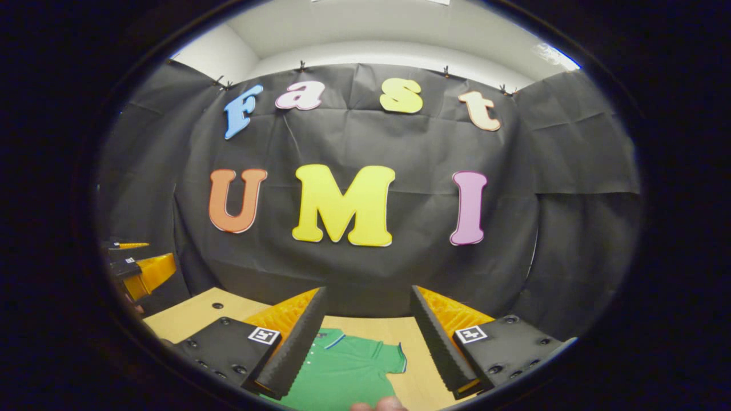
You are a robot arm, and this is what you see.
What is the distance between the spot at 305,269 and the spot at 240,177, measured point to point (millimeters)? It comes to 481 millimeters.
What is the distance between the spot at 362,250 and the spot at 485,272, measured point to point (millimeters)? It comes to 532 millimeters.
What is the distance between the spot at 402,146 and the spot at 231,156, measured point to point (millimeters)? It comes to 721 millimeters.
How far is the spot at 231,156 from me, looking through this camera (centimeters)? Somewhere near 59.3 centimeters.
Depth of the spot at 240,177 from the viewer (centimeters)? Close to 59.8 centimeters.
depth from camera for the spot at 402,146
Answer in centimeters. Maybe 67.1 centimeters.
